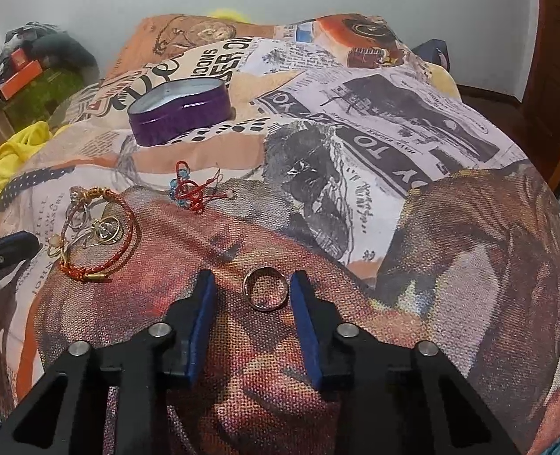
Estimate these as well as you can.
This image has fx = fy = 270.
Out of the surface at (204, 427) and the surface at (227, 285), which is closer in?
surface at (204, 427)
Judging from the image, how far is the surface at (362, 413) from the surface at (119, 10), in centimeters? Leave out the unit.
180.8
which is deeper the surface at (242, 412) or the surface at (96, 30)
surface at (96, 30)
From where this photo was taken, how far away is the surface at (81, 93), in centimeters? Leave out the unit.
83.8
What's the depth to the surface at (362, 413), in centimeters? Leave out the unit.
5.1
Straight-line distance, the surface at (204, 427) to the surface at (227, 285), in centimeters? Leave out the unit.
6.8
What's the z-distance of the surface at (119, 10) from the camera, in centimeters? Leave out the unit.
95.9
